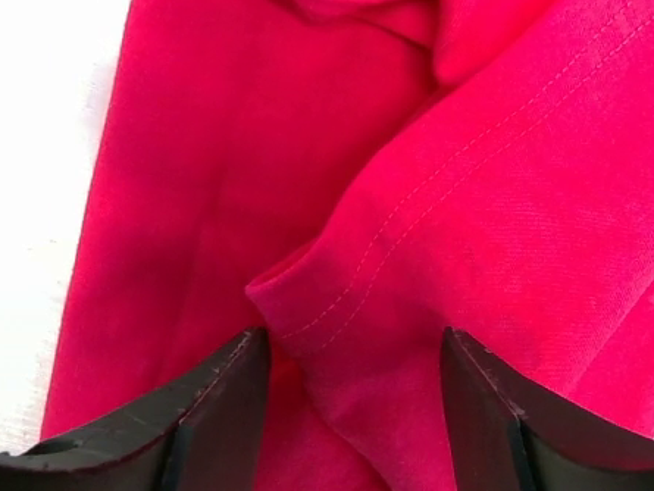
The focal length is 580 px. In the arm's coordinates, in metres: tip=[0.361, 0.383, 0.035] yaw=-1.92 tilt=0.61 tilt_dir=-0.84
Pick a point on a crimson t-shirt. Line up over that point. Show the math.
Crimson t-shirt: at (519, 174)
Spot straight below the gripper: (352, 340)
Gap right in the image ≈ 0.040 m
Gap up in the image ≈ 0.041 m
Image right, in the arm's axes = (cos(yaw), sin(yaw)) = (cos(-1.92), sin(-1.92)) = (-0.342, -0.940)
Image up, in the arm's axes = (-sin(yaw), cos(yaw)) = (0.940, -0.342)
Move = gap right × image right + gap up × image up = 0.040 × (-0.342, -0.940) + 0.041 × (0.940, -0.342) = (0.025, -0.052) m
New position = tip + move = (0.361, 0.383) + (0.025, -0.052) = (0.386, 0.331) m
Distance to move = √(0.025² + (-0.052)²) = 0.058 m
Lined up already (within 0.02 m)? 0.058 ≥ 0.02, so no
